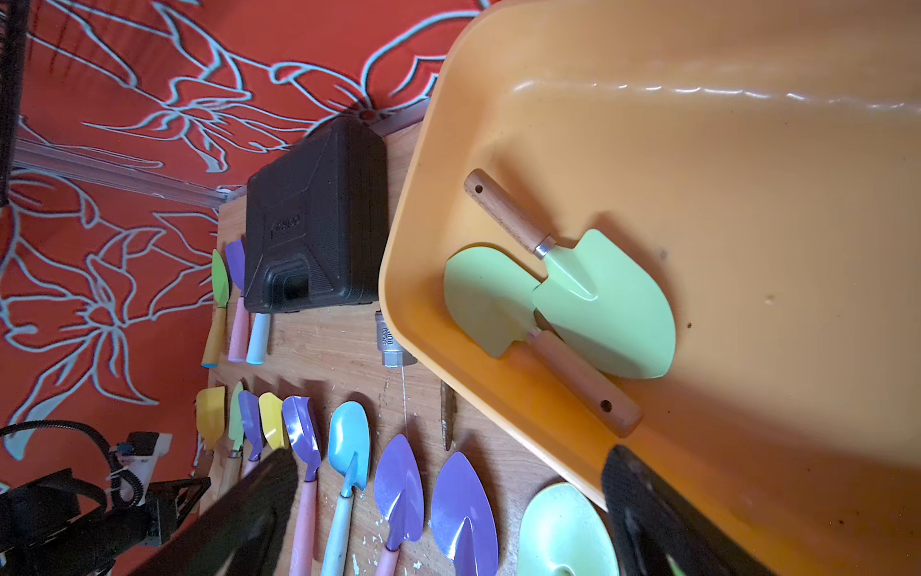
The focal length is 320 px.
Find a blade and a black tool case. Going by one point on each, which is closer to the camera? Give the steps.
Blade: pixel (490, 286), depth ≈ 28.6 cm
Black tool case: pixel (314, 243), depth ≈ 35.5 cm
Compare the depths: 28.6 < 35.5
Closer to the camera: blade
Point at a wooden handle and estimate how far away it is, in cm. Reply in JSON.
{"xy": [596, 390], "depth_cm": 21.0}
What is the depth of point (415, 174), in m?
0.263
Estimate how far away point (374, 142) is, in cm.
37.5
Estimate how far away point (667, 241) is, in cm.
21.6
